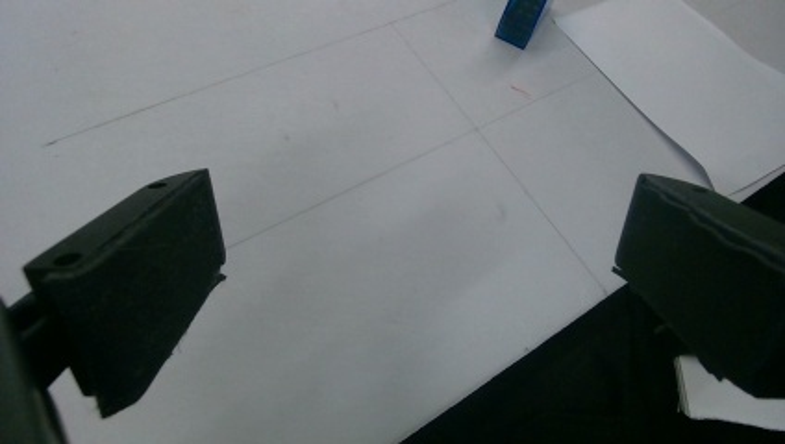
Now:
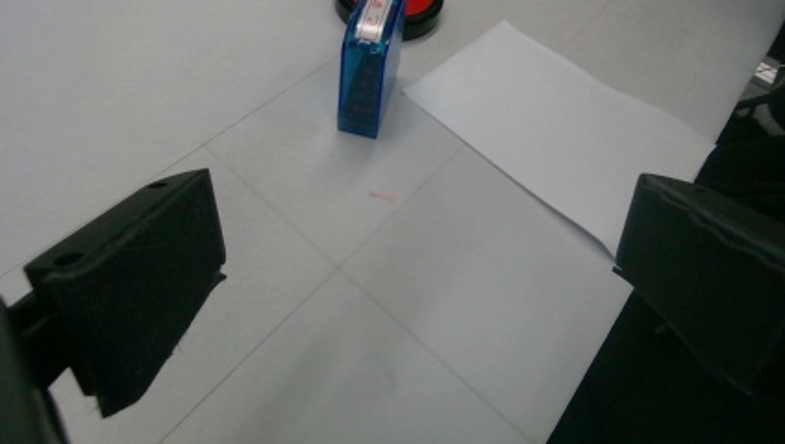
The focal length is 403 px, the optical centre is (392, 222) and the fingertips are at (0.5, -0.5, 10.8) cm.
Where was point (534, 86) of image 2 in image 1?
[674, 40]
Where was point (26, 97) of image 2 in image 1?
out of view
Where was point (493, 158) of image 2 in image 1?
[620, 86]
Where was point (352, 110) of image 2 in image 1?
[509, 24]
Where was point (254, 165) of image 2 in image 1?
[426, 45]
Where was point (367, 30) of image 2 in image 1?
out of view
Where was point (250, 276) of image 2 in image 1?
[410, 117]
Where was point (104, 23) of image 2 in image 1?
out of view
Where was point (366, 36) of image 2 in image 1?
out of view
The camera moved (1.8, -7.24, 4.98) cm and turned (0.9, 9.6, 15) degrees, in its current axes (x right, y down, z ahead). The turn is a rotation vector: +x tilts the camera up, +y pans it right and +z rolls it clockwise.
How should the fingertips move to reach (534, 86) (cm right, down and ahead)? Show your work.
Match in image 1: (674, 40)
Lens distortion: small
Corrected for the turn = (674, 40) rotated by (-0.9, -9.6, -15) degrees = (534, 10)
Parallax in y = 10 - 86 = -76 px
Pixels from centre = 10 - 222 = -212 px
Depth = (focal length * move down - pixels from centre * move ahead) / parallax = (403 * (-7.24) - (-212) * 4.98) / (-76) = (-2917.72 - (-1055.76)) / (-76) = -1861.96 / (-76) = 24.5 cm
Right of the camera = (x - centre x) * depth / focal length = (534 - 392) * 24.5 / 403 = 8.6 cm
Down from the camera = (y - centre y) * depth / focal length = (86 - 222) * 24.5 / 403 = -8.3 cm
From the fingertips = (right, down, depth) - fingertips = (8.6, -8.3, 24.5) - (0.5, -0.5, 10.8) = (8.1, -7.8, 13.7) cm
Between the fingers? no
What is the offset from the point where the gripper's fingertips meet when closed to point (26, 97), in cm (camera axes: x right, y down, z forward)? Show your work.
Match in image 1: out of view, so can't triangulate
Estimated depth ≈ 19.5 cm
Right of the camera ≈ -17.9 cm
Down from the camera ≈ -6.1 cm
From the fingertips = (right, down, depth) - fingertips = (-17.9, -6.1, 19.5) - (0.5, -0.5, 10.8) = (-18.4, -5.6, 8.7) cm
Between the fingers? no
